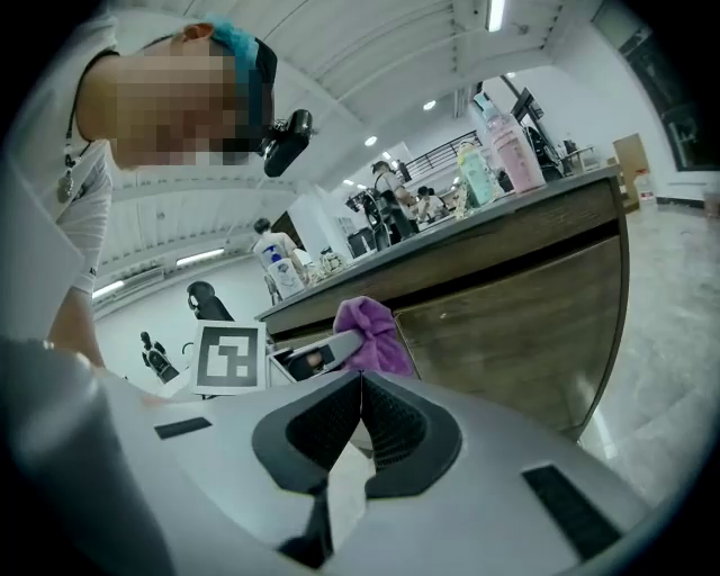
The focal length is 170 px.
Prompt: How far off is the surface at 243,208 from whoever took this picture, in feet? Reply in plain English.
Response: Close to 9.9 ft.

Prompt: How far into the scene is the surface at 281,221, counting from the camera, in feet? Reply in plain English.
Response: Roughly 13.2 ft from the viewpoint.

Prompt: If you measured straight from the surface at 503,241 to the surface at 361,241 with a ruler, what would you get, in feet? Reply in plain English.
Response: roughly 10.9 ft

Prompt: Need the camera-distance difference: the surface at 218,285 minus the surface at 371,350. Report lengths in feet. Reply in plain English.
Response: The surface at 218,285 sits 11.9 ft further back.

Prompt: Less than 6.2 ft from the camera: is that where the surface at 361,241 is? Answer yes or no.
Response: No

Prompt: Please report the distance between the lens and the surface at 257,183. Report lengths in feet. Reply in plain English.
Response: About 8.1 ft.

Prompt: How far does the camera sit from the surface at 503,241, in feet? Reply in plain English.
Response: About 0.5 ft.

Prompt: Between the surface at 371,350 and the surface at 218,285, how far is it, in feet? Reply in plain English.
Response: It's about 17.4 ft.

